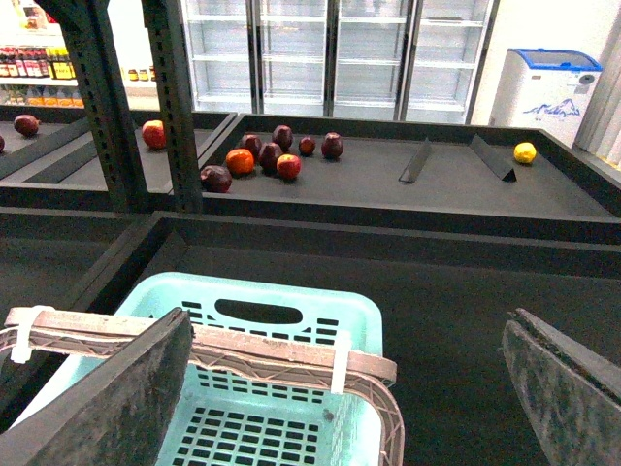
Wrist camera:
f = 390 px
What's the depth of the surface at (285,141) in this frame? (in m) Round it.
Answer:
about 1.33 meters
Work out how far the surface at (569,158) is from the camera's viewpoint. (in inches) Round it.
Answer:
about 48 inches
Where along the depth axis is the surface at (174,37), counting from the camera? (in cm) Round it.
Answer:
about 65 centimeters
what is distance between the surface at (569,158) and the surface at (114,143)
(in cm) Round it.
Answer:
about 130 centimeters
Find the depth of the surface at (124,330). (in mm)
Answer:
about 240 millimeters
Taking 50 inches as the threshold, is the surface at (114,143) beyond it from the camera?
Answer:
no
